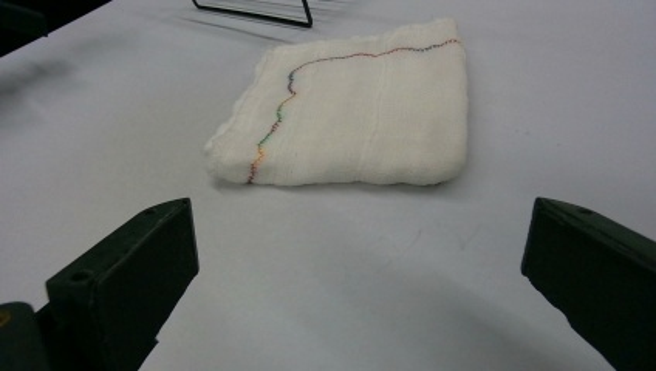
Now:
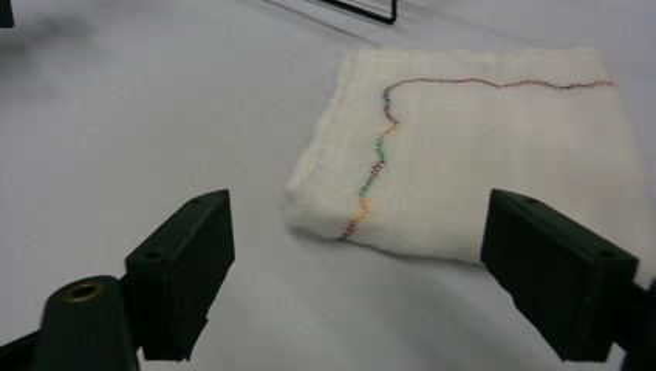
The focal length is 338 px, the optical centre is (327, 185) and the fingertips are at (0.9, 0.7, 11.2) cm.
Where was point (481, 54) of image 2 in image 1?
[368, 36]
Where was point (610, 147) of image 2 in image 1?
[447, 85]
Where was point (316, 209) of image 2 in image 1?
[224, 159]
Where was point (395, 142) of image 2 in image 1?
[291, 107]
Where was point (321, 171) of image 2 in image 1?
[231, 133]
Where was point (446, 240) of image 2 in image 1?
[320, 167]
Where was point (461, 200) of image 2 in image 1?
[332, 137]
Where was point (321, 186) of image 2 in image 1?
[228, 142]
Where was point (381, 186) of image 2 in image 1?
[275, 137]
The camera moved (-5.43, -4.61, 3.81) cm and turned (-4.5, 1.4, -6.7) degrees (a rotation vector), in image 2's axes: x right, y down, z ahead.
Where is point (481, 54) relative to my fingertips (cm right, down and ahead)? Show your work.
Same point in image 1: (368, 36)
Lens distortion: small
Without the rotation = (368, 36) rotated by (4.5, -1.4, 6.7) degrees = (380, 9)
Parallax in x = 380 - 481 = -101 px
Pixels from centre = 380 - 327 = 53 px
Depth = (focal length · move right - pixels from centre · move ahead) / parallax = (338 · (-5.43) - 53 · 3.81) / (-101) = (-1835.34 - 201.93) / (-101) = -2037.27 / (-101) = 20.2 cm
Right of the camera = (x - centre x) · depth / focal length = (481 - 327) · 20.2 / 338 = 9.2 cm
Down from the camera = (y - centre y) · depth / focal length = (54 - 185) · 20.2 / 338 = -7.8 cm
Offset = (right, down, depth) - fingertips = (9.2, -7.8, 20.2) - (0.9, 0.7, 11.2) = (8.3, -8.5, 9.0) cm
Between the fingers? no
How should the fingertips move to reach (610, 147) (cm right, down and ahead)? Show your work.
Same point in image 1: (447, 85)
Lens distortion: small
Without the rotation = (447, 85) rotated by (4.5, -1.4, 6.7) degrees = (453, 71)
Parallax in x = 453 - 610 = -157 px
Pixels from centre = 453 - 327 = 126 px
Depth = (focal length · move right - pixels from centre · move ahead) / parallax = (338 · (-5.43) - 126 · 3.81) / (-157) = (-1835.34 - 480.06) / (-157) = -2315.4 / (-157) = 14.7 cm
Right of the camera ≈ 12.5 cm
Down from the camera ≈ -1.7 cm
Offset = (right, down, depth) - fingertips = (12.5, -1.7, 14.7) - (0.9, 0.7, 11.2) = (11.6, -2.4, 3.5) cm
Between the fingers? no
